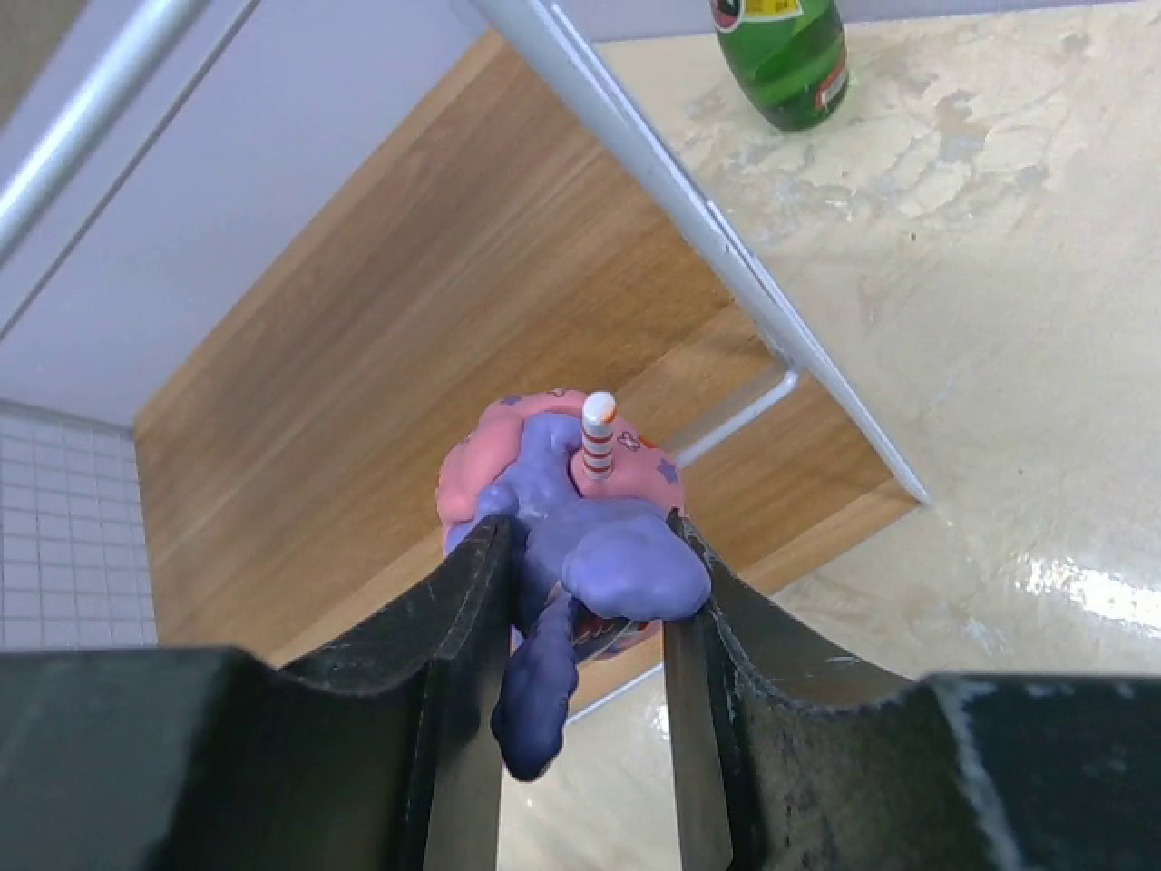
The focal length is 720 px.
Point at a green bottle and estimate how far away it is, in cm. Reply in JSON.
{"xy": [784, 46], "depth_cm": 40.8}
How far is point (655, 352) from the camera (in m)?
0.204
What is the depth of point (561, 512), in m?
0.137
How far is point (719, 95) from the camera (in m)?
0.518
